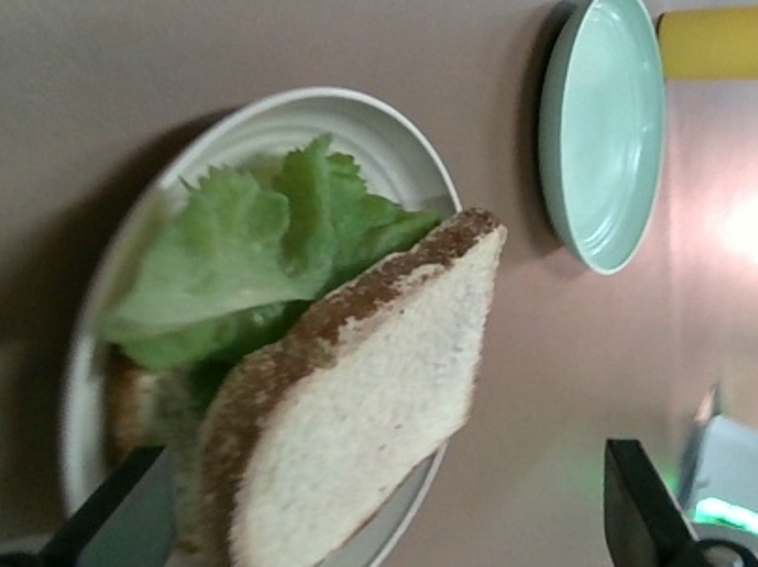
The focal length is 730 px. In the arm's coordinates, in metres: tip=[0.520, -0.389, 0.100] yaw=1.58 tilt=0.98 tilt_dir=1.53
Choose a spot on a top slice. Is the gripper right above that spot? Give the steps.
Top slice: pixel (349, 433)
Going straight down, the gripper lands at: (154, 374)
Offset right in the picture ≈ 0.048 m
Offset up in the picture ≈ -0.029 m
Picture right, in the arm's axes = (cos(yaw), sin(yaw)) = (cos(1.58), sin(1.58)) = (-0.009, 1.000)
Picture up, in the arm's axes = (-sin(yaw), cos(yaw)) = (-1.000, -0.009)
Move = offset right × picture right + offset up × picture up = 0.048 × (-0.009, 1.000) + (-0.029) × (-1.000, -0.009) = (0.029, 0.048) m
Target = tip + move = (0.520, -0.389) + (0.029, 0.048) = (0.549, -0.341) m
Distance to move = √(0.029² + 0.048²) = 0.056 m
Lined up (within 0.02 m)? 0.056 ≥ 0.02, so no
